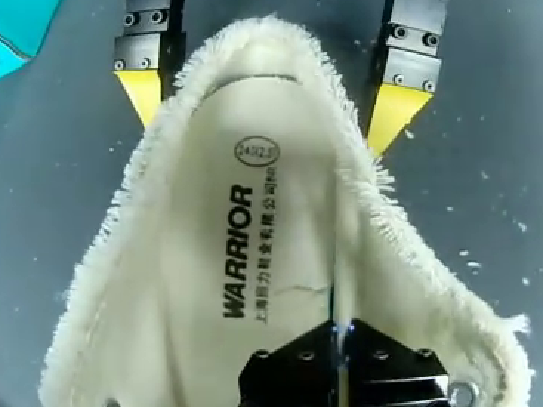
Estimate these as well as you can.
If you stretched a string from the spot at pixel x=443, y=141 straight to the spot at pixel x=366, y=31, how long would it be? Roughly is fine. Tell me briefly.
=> I'd say 7 cm.
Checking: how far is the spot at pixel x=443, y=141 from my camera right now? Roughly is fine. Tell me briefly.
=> 13 cm or so.
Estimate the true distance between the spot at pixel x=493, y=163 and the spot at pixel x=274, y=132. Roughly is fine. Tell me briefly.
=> I get 11 cm.
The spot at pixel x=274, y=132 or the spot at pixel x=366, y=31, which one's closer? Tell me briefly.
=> The spot at pixel x=274, y=132 is closest.
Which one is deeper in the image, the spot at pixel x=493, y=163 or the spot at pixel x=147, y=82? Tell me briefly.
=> The spot at pixel x=493, y=163 sits farther back.
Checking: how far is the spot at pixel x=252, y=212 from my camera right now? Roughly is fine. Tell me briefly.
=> Around 12 cm.
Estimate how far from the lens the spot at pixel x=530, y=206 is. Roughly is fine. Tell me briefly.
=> I'd estimate 12 cm.
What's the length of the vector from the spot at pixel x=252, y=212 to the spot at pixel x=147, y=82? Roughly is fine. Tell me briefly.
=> I'd say 6 cm.
